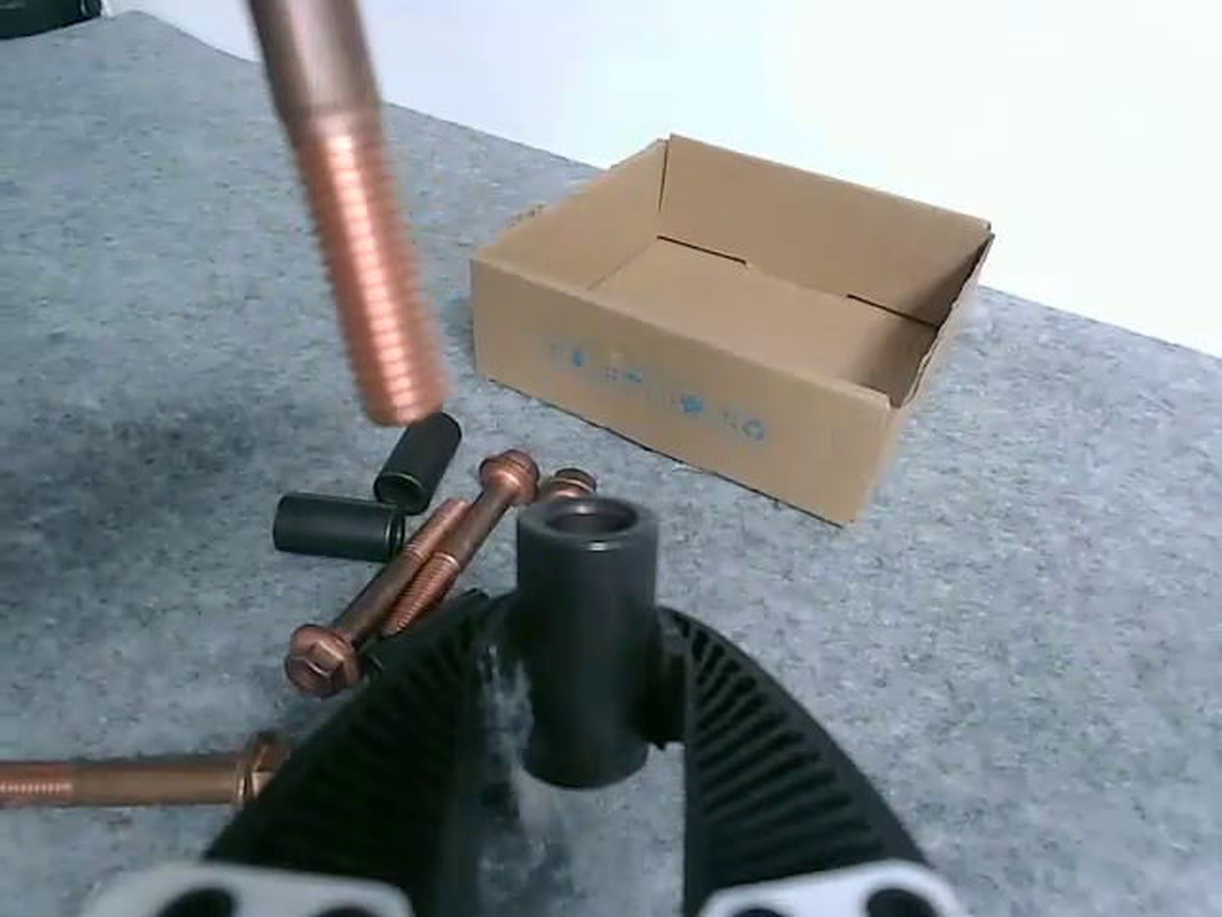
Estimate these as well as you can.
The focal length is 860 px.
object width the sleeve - 1.9 cm
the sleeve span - 3.8 cm
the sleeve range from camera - 10.5 cm
